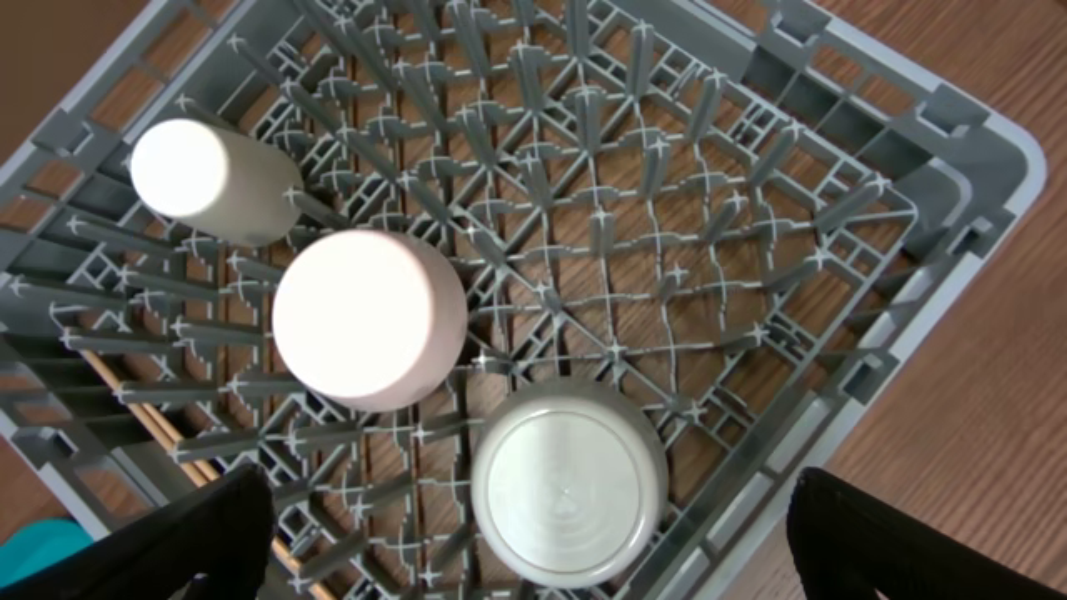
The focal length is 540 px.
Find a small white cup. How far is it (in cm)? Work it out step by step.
Pixel: (212, 177)
Opposite edges: (198, 228), (235, 133)
Size in the image = sqrt((235 - 198)**2 + (228 - 133)**2) = 102 px
Physical size ~ 6.1 cm
Distance from the camera = focal length * physical size / size in the image = 540 * 6.1 / 102 = 32.3 cm
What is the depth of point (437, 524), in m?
0.37
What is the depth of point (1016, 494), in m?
0.33
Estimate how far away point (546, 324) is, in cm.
38.1
